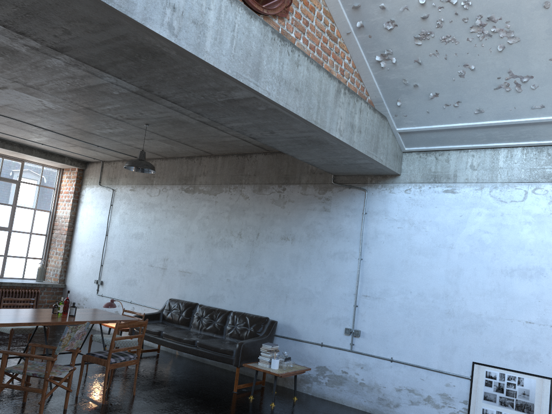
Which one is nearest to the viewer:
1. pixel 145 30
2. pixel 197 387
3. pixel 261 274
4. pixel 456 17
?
pixel 145 30

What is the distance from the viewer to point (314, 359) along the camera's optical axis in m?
7.39

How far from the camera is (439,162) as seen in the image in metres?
6.75

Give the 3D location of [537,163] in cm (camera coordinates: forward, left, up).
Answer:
(601, -329, 55)

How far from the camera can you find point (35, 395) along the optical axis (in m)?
5.80

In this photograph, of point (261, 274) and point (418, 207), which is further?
point (261, 274)

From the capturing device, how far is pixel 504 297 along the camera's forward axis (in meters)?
5.98

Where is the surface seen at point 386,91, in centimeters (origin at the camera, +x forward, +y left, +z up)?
(623, -144, 150)

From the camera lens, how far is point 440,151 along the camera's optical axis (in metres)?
6.76

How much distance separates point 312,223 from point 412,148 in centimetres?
198

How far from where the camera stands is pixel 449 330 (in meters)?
6.30

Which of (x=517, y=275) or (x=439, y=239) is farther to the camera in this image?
(x=439, y=239)

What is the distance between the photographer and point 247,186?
28.8 ft

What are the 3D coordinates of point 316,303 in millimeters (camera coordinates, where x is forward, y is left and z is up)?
(7524, -632, -1523)

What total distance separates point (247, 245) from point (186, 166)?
94.0 inches

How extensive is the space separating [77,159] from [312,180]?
6.76 meters

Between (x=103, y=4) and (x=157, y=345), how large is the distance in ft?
25.1

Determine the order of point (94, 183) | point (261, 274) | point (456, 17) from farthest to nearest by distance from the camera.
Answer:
point (94, 183) > point (261, 274) > point (456, 17)

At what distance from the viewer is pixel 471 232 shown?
6335mm

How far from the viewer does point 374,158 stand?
6.31 m

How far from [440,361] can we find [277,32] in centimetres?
462

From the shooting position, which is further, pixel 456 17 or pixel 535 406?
pixel 535 406

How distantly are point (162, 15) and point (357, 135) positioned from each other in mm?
3121
